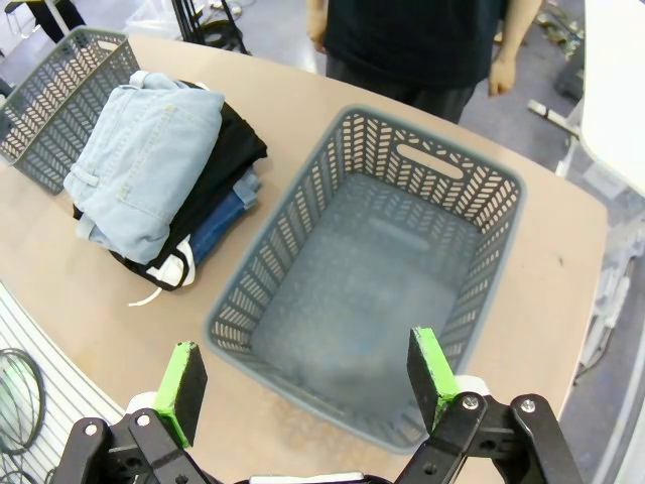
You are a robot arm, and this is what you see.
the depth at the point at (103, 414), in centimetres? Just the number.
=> 52.8
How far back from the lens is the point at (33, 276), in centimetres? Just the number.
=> 47.7
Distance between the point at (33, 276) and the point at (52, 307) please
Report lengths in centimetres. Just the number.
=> 8.1
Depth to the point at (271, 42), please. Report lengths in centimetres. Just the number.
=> 190.0
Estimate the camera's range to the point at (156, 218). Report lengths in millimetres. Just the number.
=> 387
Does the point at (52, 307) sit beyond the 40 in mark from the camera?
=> No.
